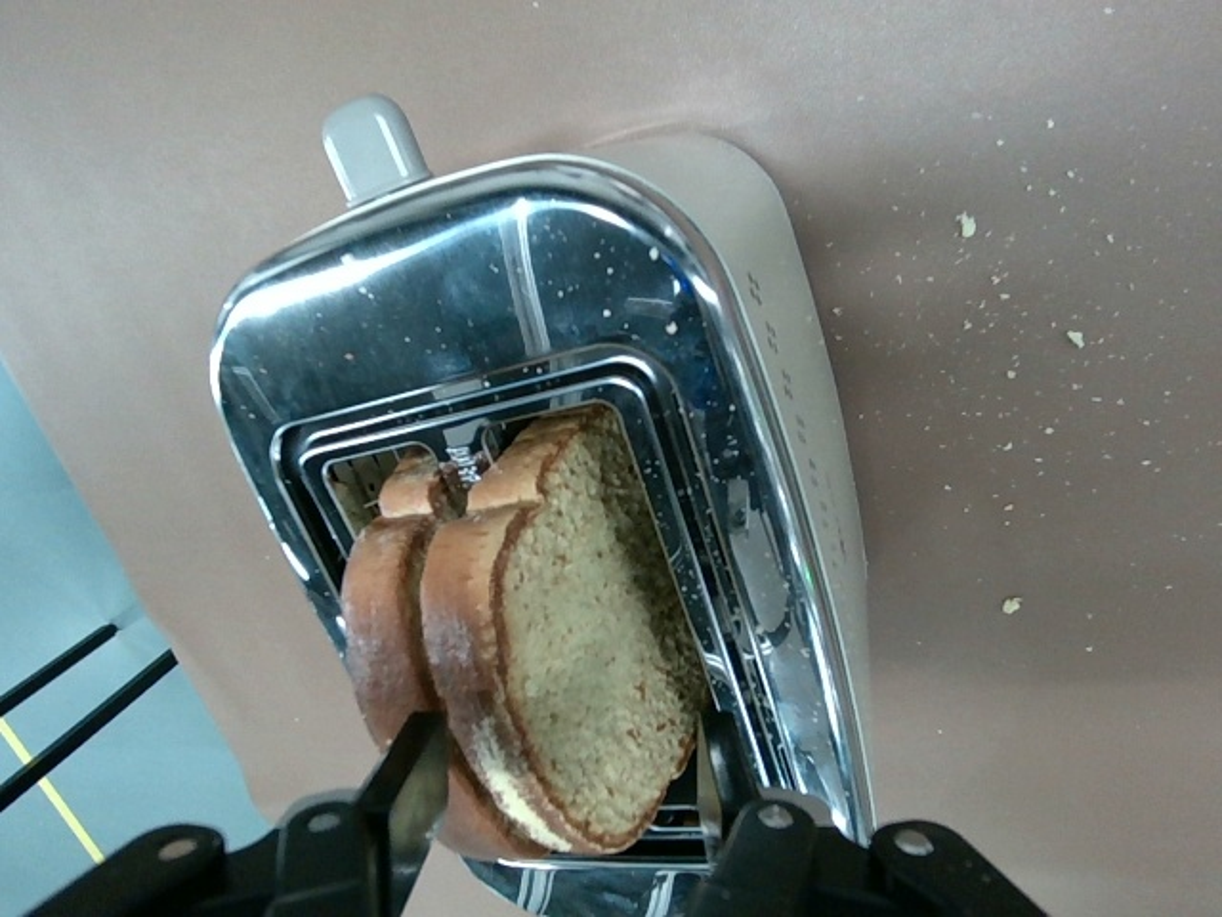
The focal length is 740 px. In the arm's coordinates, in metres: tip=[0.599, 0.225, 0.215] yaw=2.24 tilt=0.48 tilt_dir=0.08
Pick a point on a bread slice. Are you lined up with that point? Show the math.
Bread slice: at (558, 639)
Where the gripper would land: (594, 691)
Offset right in the picture ≈ -0.008 m
Offset up in the picture ≈ 0.015 m
Picture right, in the arm's axes = (cos(yaw), sin(yaw)) = (cos(2.24), sin(2.24)) = (-0.620, 0.784)
Picture up, in the arm's axes = (-sin(yaw), cos(yaw)) = (-0.784, -0.620)
Move = offset right × picture right + offset up × picture up = -0.008 × (-0.620, 0.784) + 0.015 × (-0.784, -0.620) = (-0.007, -0.016) m
Goal = tip + move = (0.599, 0.225) + (-0.007, -0.016) = (0.592, 0.209) m
Distance to move = √((-0.007)² + (-0.016)²) = 0.017 m
Lined up (within 0.02 m)? 0.017 < 0.02, so yes
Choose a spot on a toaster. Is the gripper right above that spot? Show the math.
Toaster: at (625, 276)
Where the gripper would land: (594, 691)
Offset right in the picture ≈ 0.002 m
Offset up in the picture ≈ 0.094 m
Picture right, in the arm's axes = (cos(yaw), sin(yaw)) = (cos(2.24), sin(2.24)) = (-0.620, 0.784)
Picture up, in the arm's axes = (-sin(yaw), cos(yaw)) = (-0.784, -0.620)
Move = offset right × picture right + offset up × picture up = 0.002 × (-0.620, 0.784) + 0.094 × (-0.784, -0.620) = (-0.075, -0.057) m
Goal = tip + move = (0.599, 0.225) + (-0.075, -0.057) = (0.524, 0.168) m
Distance to move = √((-0.075)² + (-0.057)²) = 0.094 m
Lined up (within 0.02 m)? 0.094 ≥ 0.02, so no
